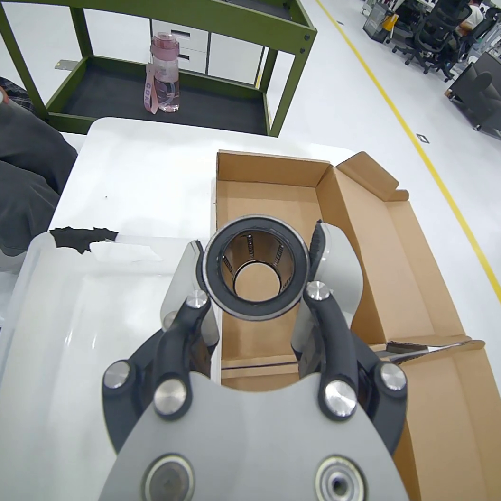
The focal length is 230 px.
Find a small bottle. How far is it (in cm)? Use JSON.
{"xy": [164, 44], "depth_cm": 60.7}
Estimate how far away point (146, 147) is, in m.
0.436
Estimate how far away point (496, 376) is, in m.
1.053
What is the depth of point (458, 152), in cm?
212.0
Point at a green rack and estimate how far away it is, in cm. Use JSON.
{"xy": [101, 88], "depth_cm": 73.7}
